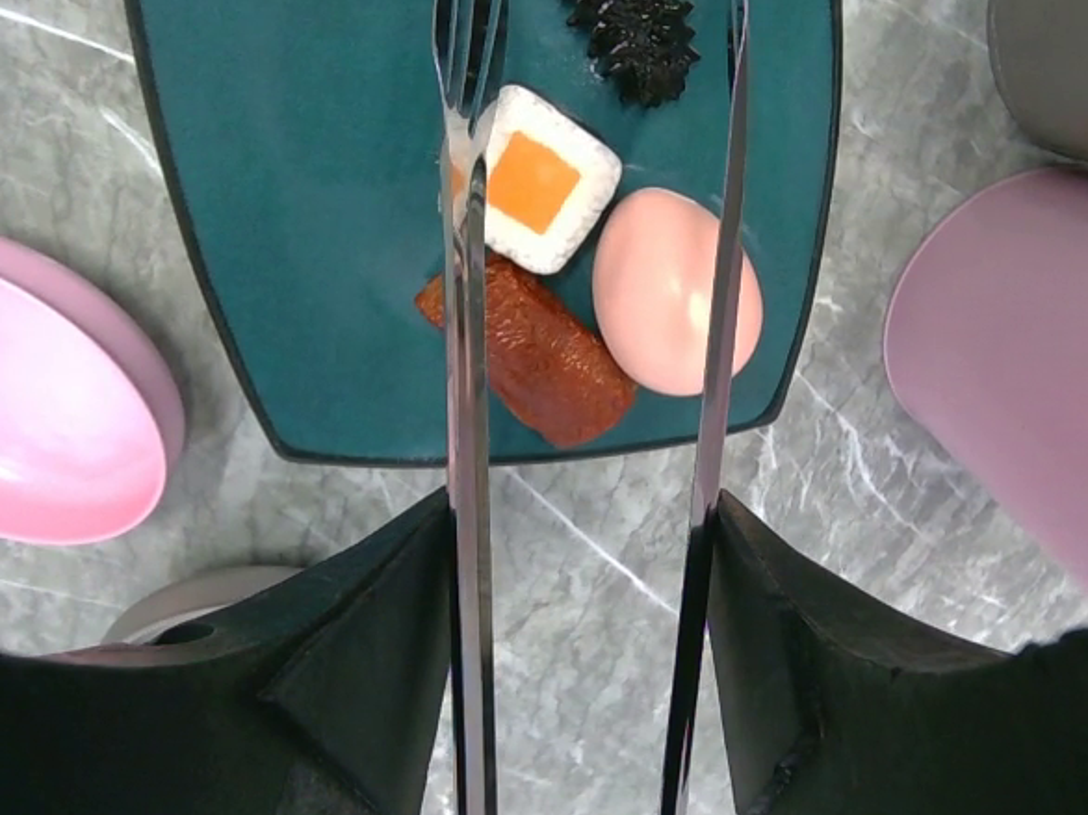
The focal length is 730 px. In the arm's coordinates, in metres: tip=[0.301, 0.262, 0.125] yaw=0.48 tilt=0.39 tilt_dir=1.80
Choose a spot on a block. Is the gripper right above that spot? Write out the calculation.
Block: at (544, 177)
Going straight down, the gripper lands at: (565, 340)
Error right in the image ≈ -0.004 m
Error up in the image ≈ 0.048 m
Image right, in the arm's axes = (cos(yaw), sin(yaw)) = (cos(0.48), sin(0.48)) = (0.887, 0.462)
Image up, in the arm's axes = (-sin(yaw), cos(yaw)) = (-0.462, 0.887)
Move = error right × image right + error up × image up = -0.004 × (0.887, 0.462) + 0.048 × (-0.462, 0.887) = (-0.026, 0.041) m
Target = tip + move = (0.301, 0.262) + (-0.026, 0.041) = (0.275, 0.303) m
Length of the move = √((-0.026)² + 0.041²) = 0.049 m
Lined up (within 0.02 m)? 0.049 ≥ 0.02, so no
